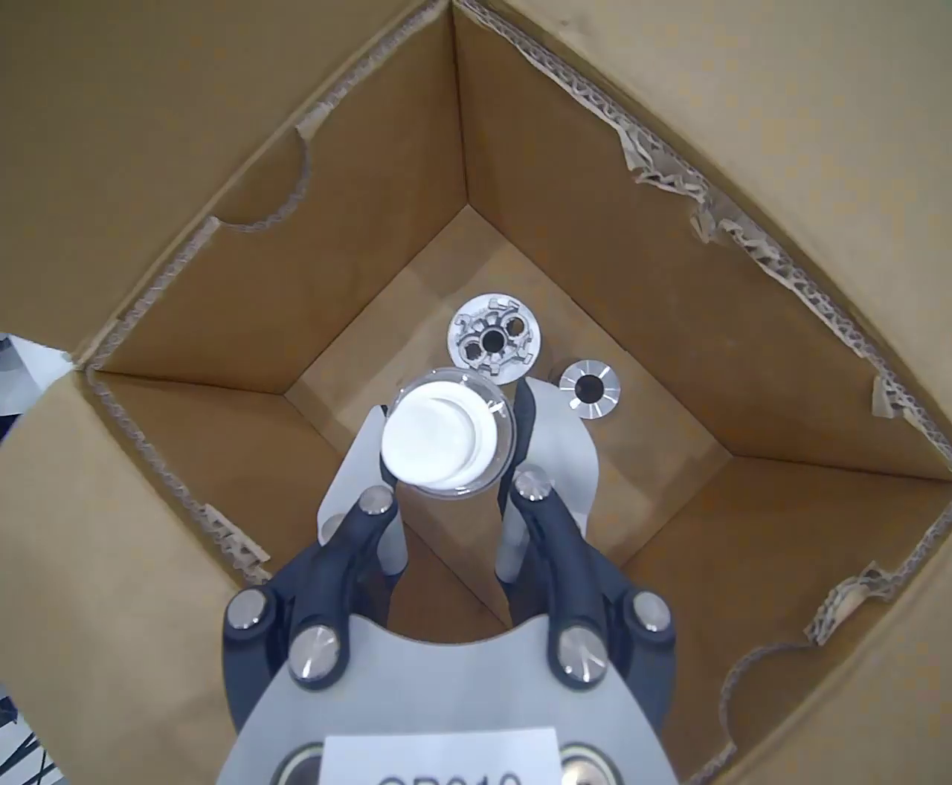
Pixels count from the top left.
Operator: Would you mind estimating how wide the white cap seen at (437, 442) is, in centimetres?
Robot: 3.0 centimetres
